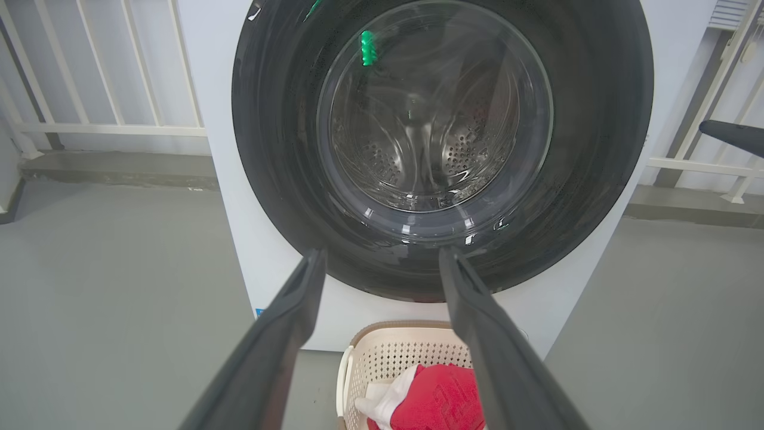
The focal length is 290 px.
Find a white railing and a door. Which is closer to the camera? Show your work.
White railing: at (107, 128), depth ≈ 126.5 cm
Door: at (286, 149), depth ≈ 38.8 cm
Compare the depths: 38.8 < 126.5
Answer: door
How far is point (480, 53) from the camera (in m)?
0.344
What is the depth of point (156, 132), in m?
1.268
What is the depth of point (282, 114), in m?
0.367
